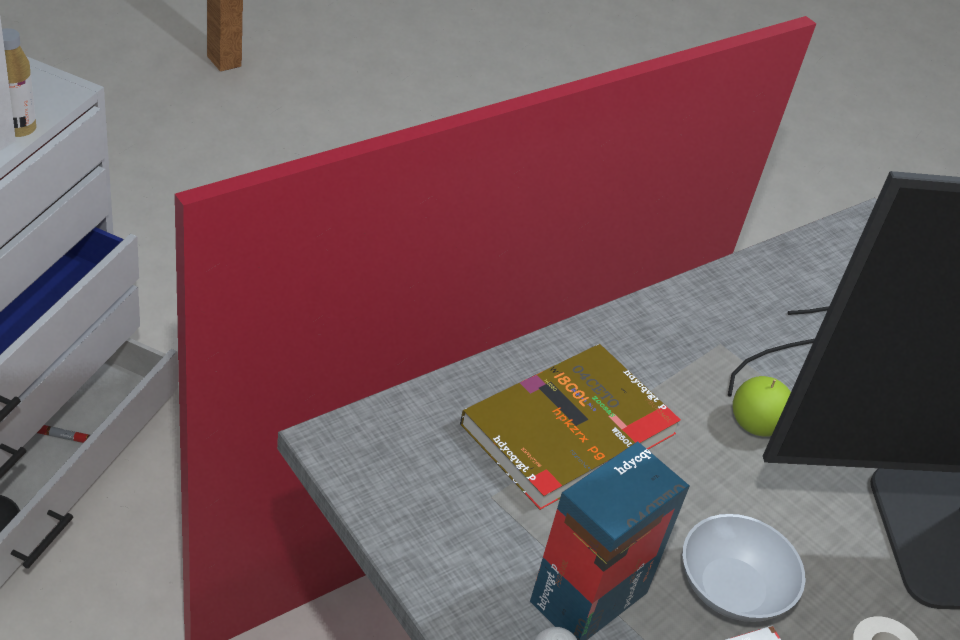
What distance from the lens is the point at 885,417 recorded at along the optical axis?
1176 millimetres

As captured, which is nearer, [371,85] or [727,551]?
[727,551]

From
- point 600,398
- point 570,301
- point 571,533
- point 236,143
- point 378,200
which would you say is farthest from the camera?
point 236,143

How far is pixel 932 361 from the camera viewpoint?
44.40 inches

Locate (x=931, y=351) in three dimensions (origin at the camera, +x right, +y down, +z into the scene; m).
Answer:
(0.383, 0.027, 1.119)

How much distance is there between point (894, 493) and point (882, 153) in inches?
72.32

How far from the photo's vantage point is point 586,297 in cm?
184.1

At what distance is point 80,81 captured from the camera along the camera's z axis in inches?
73.40

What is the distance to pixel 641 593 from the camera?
1.205 m

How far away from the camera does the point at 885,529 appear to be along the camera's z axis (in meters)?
1.312

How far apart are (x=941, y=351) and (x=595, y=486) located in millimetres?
317

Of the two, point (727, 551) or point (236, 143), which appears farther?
point (236, 143)

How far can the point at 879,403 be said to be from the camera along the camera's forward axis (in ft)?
3.813

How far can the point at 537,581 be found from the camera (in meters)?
1.169

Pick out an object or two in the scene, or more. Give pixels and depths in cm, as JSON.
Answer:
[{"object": "bowl", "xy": [743, 567], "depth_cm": 125.1}]

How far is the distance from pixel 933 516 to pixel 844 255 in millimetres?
410

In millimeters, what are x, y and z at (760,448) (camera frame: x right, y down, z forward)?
(292, 134, 1371)

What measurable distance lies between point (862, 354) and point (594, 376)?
0.335 metres
